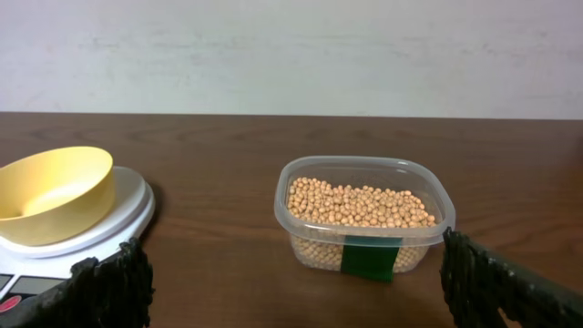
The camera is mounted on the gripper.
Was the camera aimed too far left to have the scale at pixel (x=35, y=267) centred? no
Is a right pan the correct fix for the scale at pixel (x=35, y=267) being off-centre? no
